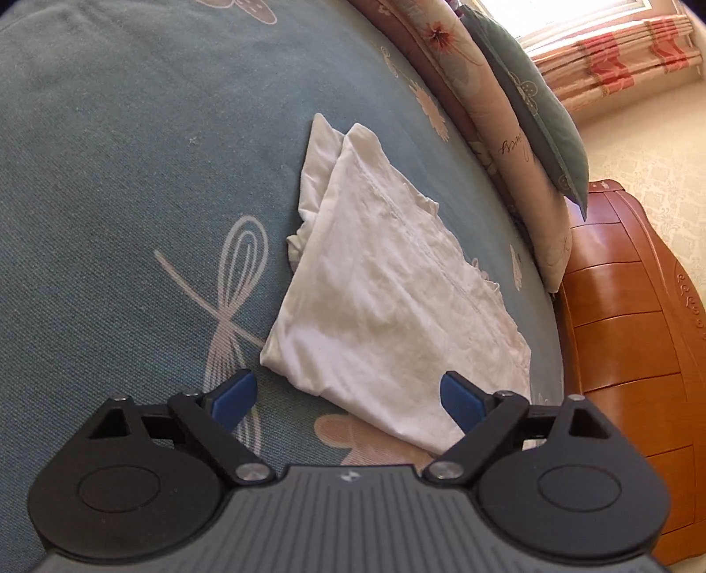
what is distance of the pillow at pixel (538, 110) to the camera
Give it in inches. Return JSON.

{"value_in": 28.2}

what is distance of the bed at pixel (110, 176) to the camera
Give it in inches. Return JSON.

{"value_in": 4.7}

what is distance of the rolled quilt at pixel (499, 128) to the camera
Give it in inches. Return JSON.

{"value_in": 27.5}

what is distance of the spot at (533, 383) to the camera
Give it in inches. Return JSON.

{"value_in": 23.0}

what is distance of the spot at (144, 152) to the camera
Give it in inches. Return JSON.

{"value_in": 5.3}

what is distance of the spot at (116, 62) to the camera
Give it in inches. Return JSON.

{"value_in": 4.9}

